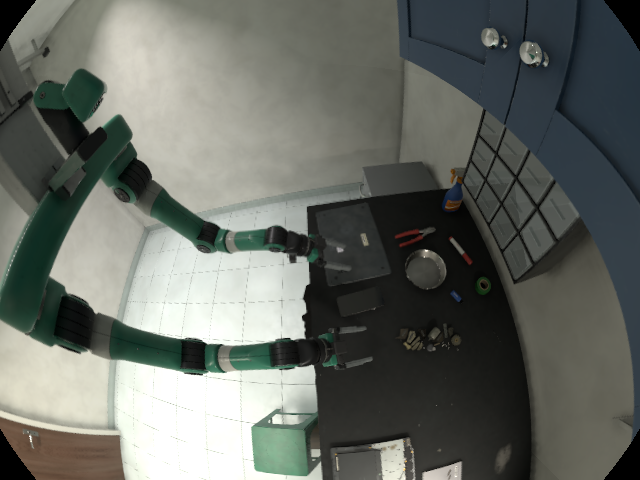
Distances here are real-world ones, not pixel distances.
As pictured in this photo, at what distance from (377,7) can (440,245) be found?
1399 mm

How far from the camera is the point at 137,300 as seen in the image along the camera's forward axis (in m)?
1.748

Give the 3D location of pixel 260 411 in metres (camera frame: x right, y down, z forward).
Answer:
(-0.389, 1.123, 1.130)

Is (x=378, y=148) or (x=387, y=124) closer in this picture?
(x=387, y=124)

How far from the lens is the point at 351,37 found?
3.148 ft

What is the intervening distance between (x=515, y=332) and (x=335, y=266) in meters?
0.709

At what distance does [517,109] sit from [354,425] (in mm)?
800

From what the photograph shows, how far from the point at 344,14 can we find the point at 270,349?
162.5cm

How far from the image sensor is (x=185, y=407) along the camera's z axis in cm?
114.7

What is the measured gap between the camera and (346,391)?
563 mm

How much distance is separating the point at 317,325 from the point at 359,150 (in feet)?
4.801

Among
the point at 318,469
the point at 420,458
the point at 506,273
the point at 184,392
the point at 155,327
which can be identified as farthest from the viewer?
the point at 155,327

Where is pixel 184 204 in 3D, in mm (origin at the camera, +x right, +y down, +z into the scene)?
(-1415, -371, 2026)

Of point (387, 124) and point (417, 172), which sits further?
point (387, 124)

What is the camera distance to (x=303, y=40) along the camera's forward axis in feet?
3.181

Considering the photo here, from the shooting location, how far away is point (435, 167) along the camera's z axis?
44.88 inches

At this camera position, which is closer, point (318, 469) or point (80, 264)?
point (318, 469)

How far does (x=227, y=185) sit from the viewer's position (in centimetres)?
190.1

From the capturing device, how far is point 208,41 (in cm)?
86.9

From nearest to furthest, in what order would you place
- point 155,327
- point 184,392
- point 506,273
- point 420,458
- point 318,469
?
point 420,458 → point 506,273 → point 318,469 → point 184,392 → point 155,327

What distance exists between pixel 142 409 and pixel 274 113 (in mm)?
2697

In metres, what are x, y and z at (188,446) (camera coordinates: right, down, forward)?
(-0.989, 1.553, 0.953)

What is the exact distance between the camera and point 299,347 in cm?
45.5
